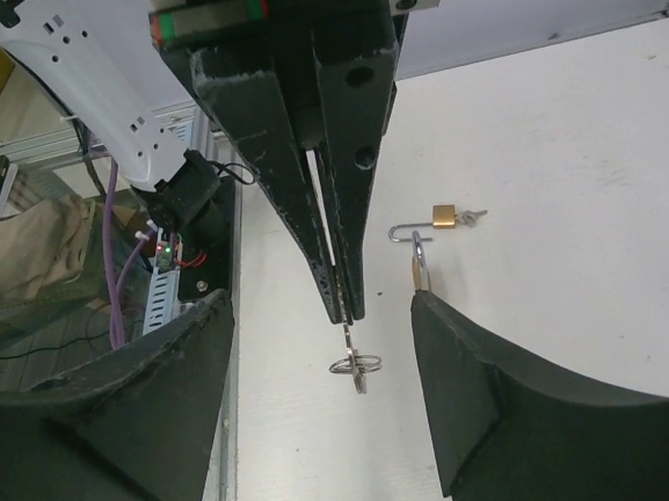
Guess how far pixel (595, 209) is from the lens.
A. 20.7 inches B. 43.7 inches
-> A
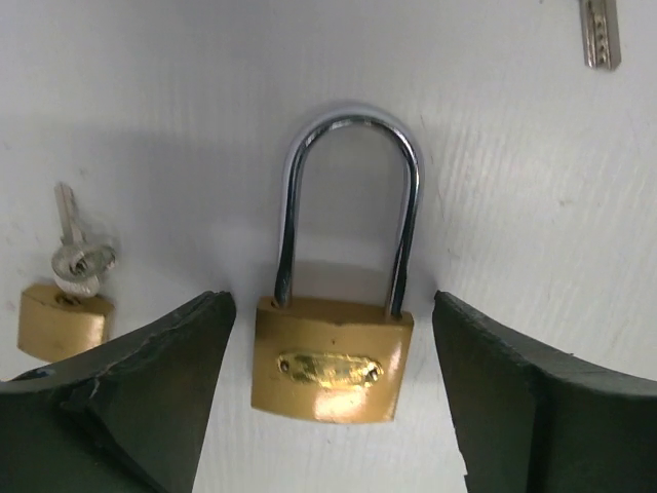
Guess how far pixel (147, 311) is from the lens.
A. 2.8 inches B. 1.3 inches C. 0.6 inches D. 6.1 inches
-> D
